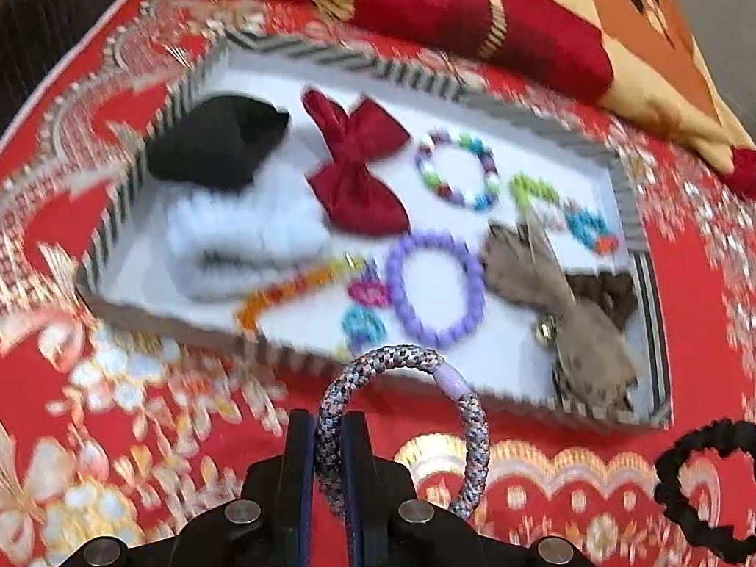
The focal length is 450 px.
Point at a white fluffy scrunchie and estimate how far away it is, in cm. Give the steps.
Location: (233, 243)
Edges: (231, 194), (262, 287)
Span in the image = √((262 − 231)² + (287 − 194)²) = 98 px
Real span ≈ 4.8 cm
Distance = focal length × real span ÷ span in the image = 450 × 4.8 ÷ 98 = 22.0 cm
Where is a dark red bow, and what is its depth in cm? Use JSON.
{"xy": [359, 203], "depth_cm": 24.8}
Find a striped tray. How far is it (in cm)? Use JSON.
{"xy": [123, 280], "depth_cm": 22.4}
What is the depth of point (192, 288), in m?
0.21
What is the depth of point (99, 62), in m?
0.30
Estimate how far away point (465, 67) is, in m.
0.36
